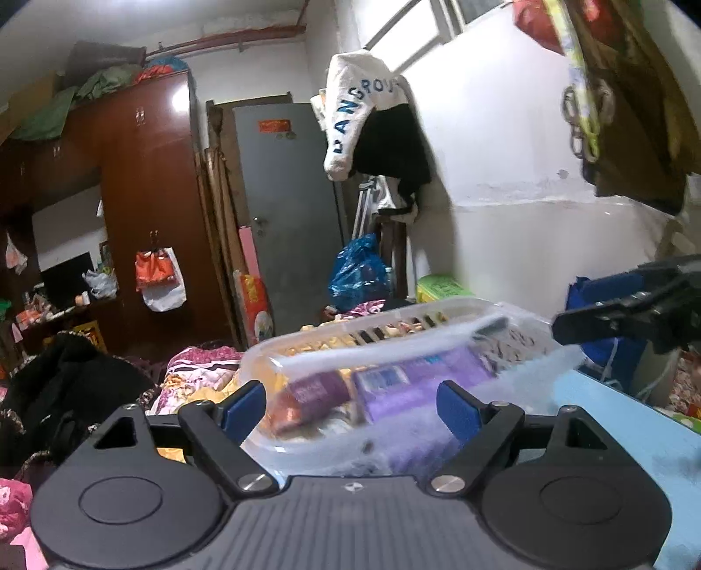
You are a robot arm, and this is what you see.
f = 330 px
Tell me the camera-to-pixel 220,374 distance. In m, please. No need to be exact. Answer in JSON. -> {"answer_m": 1.1}
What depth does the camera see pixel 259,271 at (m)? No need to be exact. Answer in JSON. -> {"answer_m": 2.6}
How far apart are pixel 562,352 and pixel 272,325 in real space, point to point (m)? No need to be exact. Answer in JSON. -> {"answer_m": 2.6}
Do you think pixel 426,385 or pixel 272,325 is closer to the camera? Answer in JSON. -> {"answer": "pixel 426,385"}
